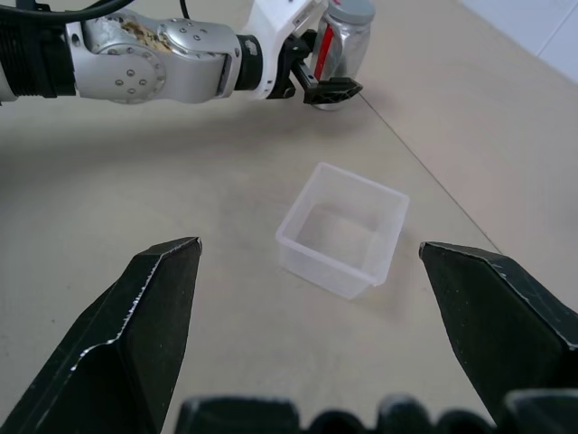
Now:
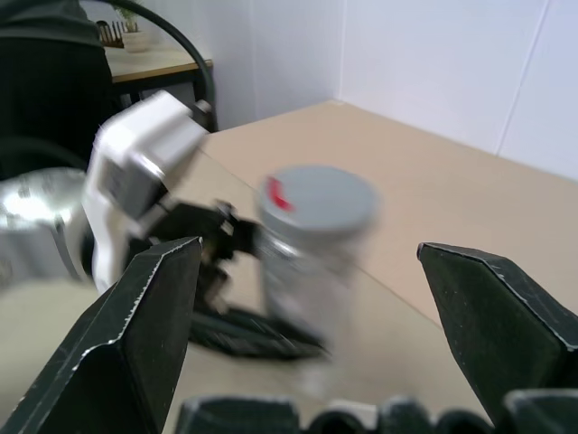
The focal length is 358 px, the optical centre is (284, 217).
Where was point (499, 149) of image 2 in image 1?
[540, 51]
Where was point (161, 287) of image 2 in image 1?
on the gripper
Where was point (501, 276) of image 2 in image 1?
on the gripper
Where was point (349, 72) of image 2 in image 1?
out of view
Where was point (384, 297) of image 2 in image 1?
[378, 128]
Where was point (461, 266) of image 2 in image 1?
on the gripper
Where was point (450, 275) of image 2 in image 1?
on the gripper
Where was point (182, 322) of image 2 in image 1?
on the gripper
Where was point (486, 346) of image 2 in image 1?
on the gripper
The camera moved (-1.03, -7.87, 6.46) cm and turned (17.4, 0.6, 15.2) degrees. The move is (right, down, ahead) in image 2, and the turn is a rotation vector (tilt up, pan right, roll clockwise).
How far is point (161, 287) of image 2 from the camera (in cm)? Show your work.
Same point in image 1: it moves with the camera, so can't triangulate
Estimated depth ≈ 7.2 cm
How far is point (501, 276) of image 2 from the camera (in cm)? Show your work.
Same point in image 1: it moves with the camera, so can't triangulate
Estimated depth ≈ 7.1 cm
